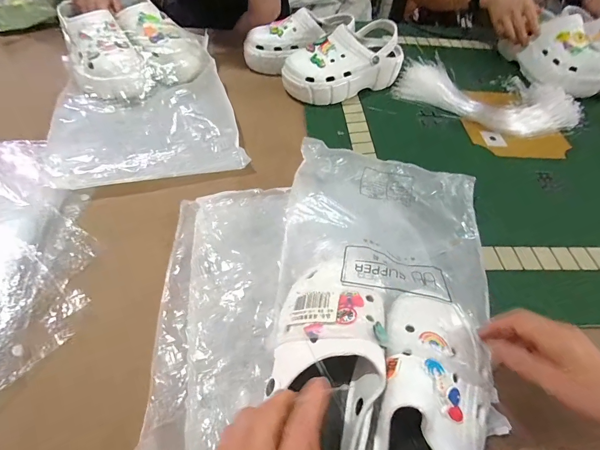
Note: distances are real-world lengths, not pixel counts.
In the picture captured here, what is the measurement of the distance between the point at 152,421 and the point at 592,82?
3.592 feet

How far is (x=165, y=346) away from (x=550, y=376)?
1.227ft

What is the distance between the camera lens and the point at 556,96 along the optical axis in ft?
2.303

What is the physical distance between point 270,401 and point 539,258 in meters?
0.474

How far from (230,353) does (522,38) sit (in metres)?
0.969

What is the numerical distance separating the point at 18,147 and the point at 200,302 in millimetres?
420

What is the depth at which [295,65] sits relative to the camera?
66.3cm

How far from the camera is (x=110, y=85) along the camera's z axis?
59.8 cm

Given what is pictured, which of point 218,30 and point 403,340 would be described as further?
point 218,30

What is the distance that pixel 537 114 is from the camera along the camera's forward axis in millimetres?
705

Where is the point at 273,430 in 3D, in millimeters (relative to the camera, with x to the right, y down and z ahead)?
(-17, 132, 214)

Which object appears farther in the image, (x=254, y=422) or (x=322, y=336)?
(x=322, y=336)

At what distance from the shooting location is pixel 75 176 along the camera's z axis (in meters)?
0.493

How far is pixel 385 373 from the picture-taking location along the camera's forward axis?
0.288 metres

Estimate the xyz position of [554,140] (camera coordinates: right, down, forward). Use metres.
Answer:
(0.531, -0.175, 0.694)

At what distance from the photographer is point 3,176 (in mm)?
481

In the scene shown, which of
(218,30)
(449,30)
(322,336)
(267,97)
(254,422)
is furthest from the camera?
(449,30)

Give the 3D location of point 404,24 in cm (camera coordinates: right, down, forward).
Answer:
(33.0, -63.5, 105.4)

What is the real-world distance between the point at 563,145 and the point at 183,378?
2.705 feet

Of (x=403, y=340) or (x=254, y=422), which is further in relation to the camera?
(x=403, y=340)

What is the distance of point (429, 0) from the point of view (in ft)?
3.003

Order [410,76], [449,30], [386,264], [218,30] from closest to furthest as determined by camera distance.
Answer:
[386,264], [410,76], [218,30], [449,30]

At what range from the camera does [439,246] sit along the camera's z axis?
1.524 feet
